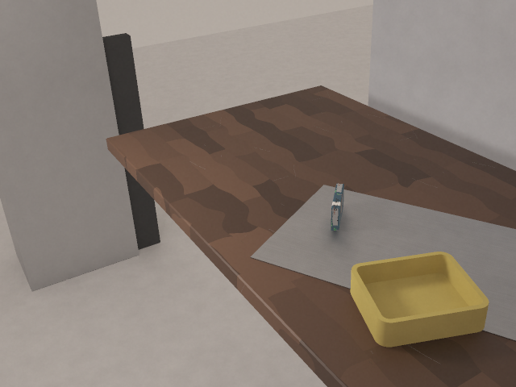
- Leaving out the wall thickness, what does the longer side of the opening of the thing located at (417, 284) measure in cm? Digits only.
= 12.0
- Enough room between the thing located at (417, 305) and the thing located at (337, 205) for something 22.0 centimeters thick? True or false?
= false
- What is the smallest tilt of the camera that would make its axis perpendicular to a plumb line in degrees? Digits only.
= 29
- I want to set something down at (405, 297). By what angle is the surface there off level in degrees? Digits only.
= 0
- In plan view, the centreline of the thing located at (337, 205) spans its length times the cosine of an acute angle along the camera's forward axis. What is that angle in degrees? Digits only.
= 13
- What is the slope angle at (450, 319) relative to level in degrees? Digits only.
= 90
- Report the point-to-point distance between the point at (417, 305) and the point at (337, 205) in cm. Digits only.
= 20.6
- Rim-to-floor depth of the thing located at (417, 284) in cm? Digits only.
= 2.9
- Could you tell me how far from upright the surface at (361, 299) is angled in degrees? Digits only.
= 1
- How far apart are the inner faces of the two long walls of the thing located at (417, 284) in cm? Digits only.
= 10.1
